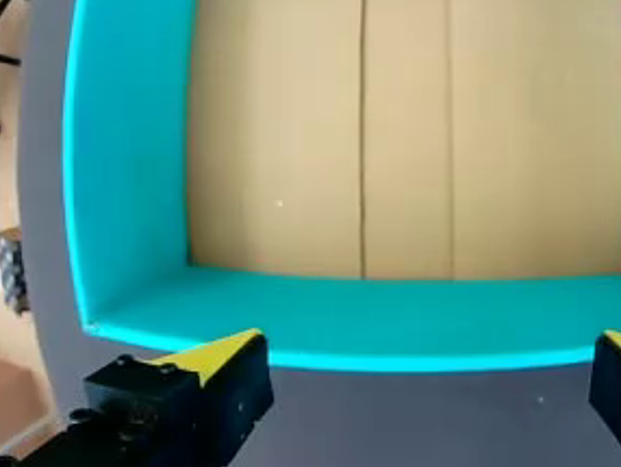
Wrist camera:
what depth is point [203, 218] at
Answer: 37.0 cm
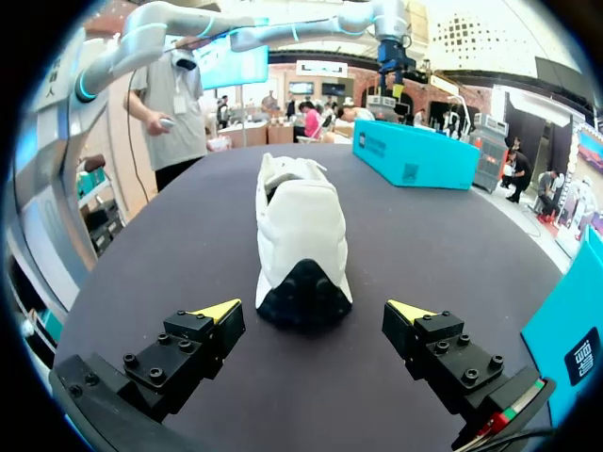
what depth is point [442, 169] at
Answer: 42.9 cm
